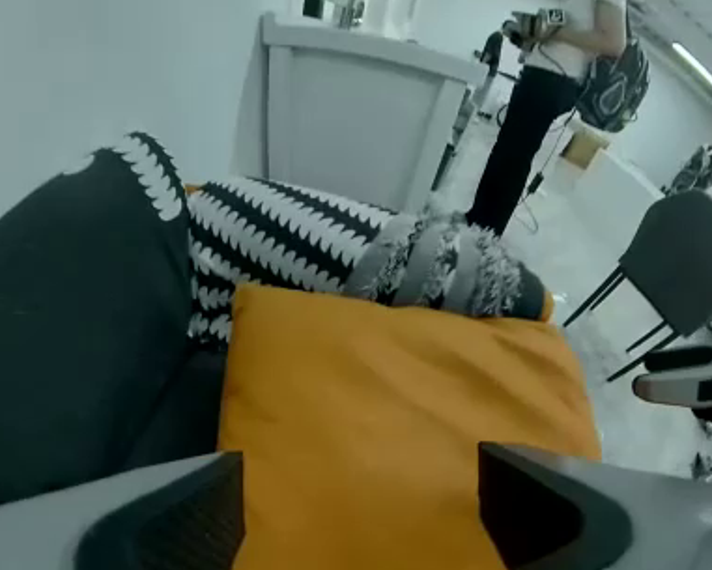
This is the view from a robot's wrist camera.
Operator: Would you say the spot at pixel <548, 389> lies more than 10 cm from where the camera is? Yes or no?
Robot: yes
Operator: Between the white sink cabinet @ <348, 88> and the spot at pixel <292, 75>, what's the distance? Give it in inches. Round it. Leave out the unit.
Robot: 5
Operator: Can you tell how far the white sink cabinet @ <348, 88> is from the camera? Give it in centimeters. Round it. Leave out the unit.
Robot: 60
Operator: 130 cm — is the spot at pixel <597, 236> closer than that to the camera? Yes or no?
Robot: no
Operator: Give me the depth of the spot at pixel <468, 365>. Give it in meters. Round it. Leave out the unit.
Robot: 0.26
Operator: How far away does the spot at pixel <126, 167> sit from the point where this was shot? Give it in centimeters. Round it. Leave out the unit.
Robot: 28
